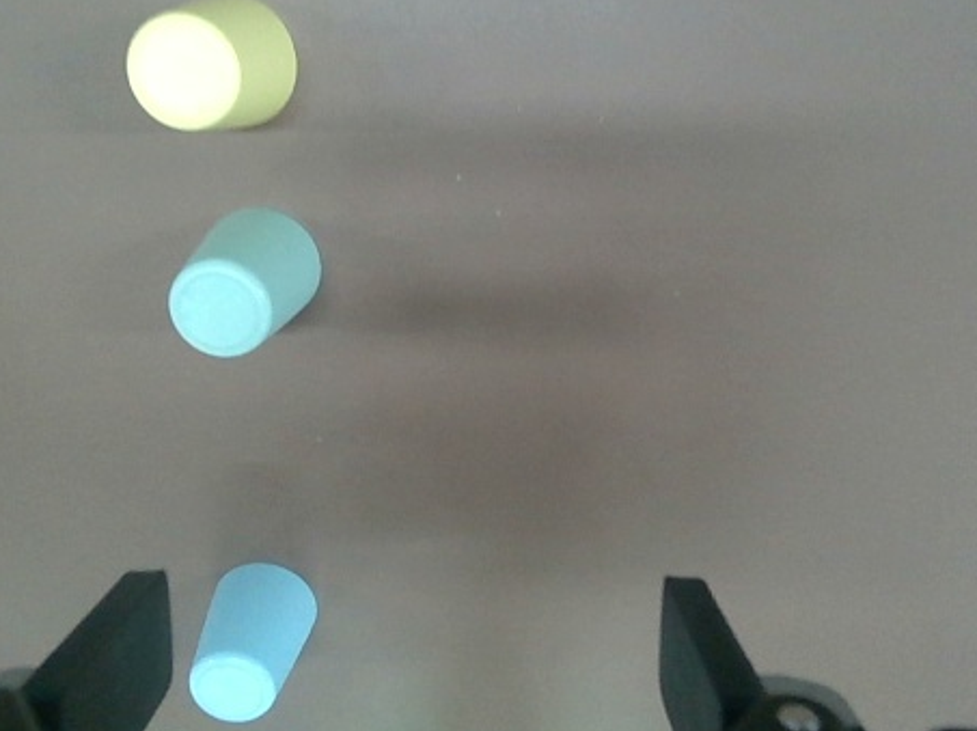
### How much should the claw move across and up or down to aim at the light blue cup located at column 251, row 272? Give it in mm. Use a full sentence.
To line the gripper up with the light blue cup located at column 251, row 272, it should move 108 mm left and 37 mm up.

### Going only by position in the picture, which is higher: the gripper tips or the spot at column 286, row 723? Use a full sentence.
In the picture, the gripper tips appear higher than the spot at column 286, row 723.

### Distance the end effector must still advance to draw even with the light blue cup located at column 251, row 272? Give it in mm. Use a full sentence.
Counting only the direction the gripper points, the light blue cup located at column 251, row 272 is ahead of the jaw tips by 288 mm.

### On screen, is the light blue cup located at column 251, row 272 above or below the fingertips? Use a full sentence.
In the photo, the light blue cup located at column 251, row 272 is above the fingertips.

